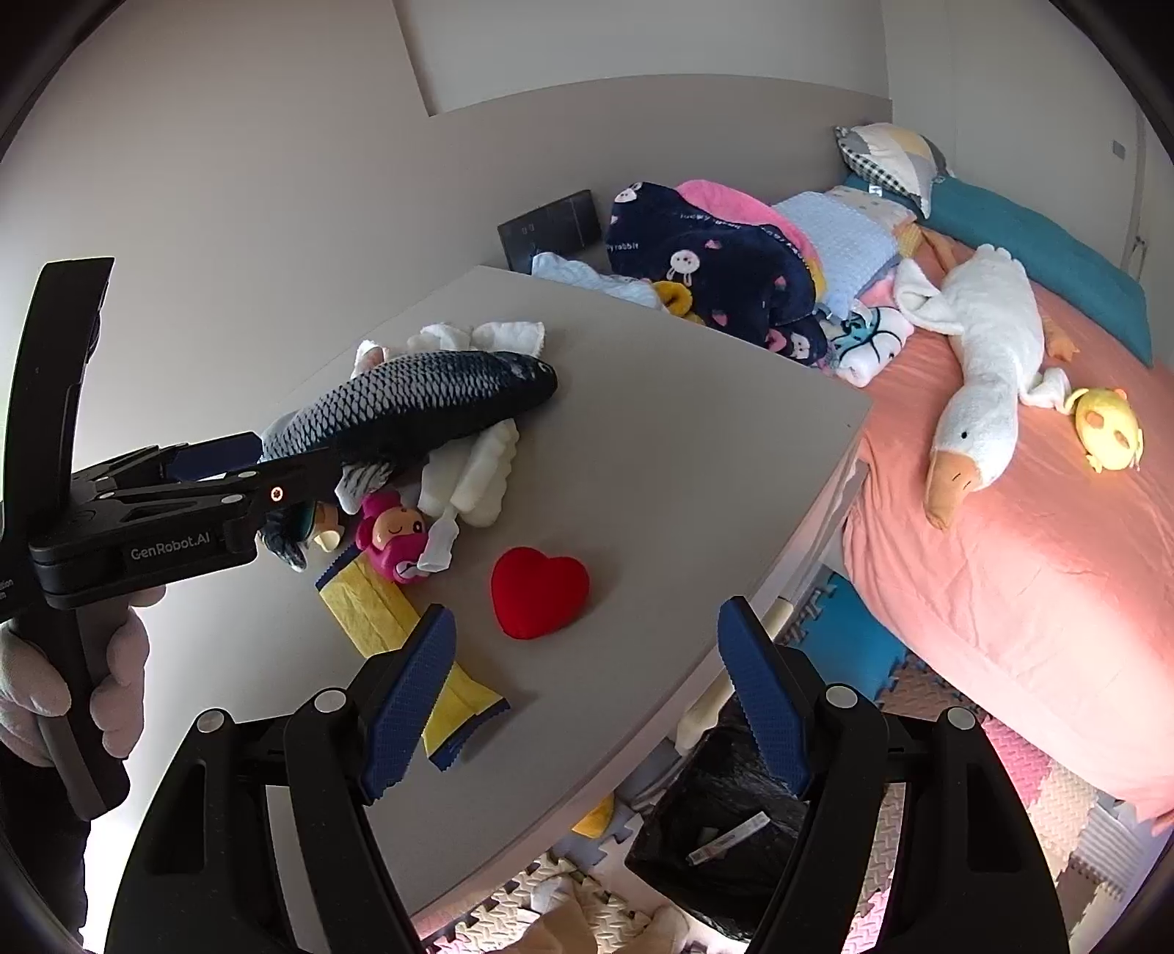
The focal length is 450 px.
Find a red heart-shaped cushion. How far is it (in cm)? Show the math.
Position in the image: (536, 591)
Endpoints: (491, 593), (588, 593)
Size in the image = 588 − 491 = 97 px
Actual size ≈ 4.6 cm
Depth = focal length × actual size / size in the image = 450 × 4.6 / 97 = 21.3 cm
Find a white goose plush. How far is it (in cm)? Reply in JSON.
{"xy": [968, 459], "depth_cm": 45.1}
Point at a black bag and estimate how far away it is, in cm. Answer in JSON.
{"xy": [723, 787], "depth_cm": 66.6}
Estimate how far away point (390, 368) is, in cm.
23.7
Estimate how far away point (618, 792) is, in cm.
73.9
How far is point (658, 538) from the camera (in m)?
0.231
